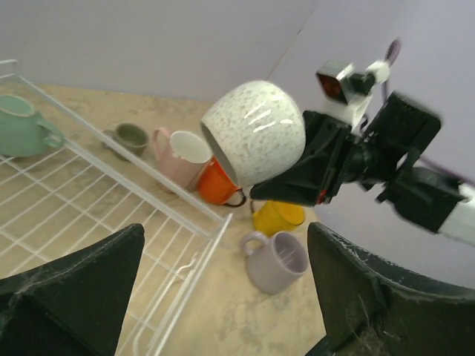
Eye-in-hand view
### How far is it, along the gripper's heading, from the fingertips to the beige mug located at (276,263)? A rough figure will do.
6in

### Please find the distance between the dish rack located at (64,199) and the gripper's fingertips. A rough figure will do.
16in

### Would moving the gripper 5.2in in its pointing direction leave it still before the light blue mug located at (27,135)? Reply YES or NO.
YES

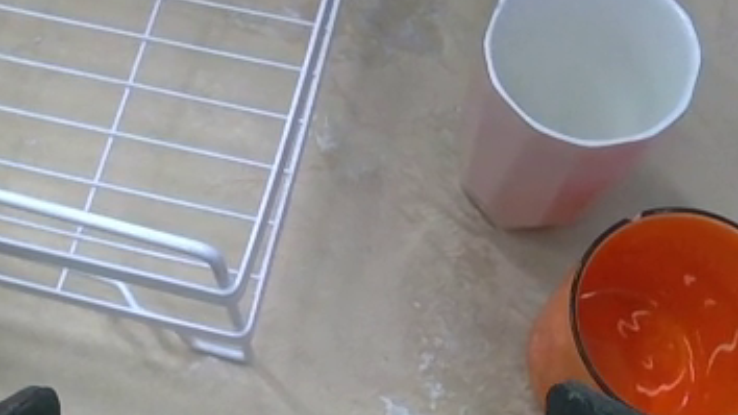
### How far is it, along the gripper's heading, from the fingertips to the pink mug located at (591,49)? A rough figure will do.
9in

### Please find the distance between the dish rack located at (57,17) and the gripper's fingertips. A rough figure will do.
14in

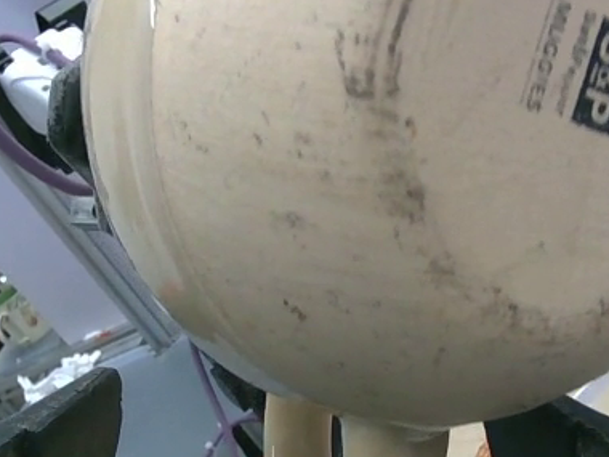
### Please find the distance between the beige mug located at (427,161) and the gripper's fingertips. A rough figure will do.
4in

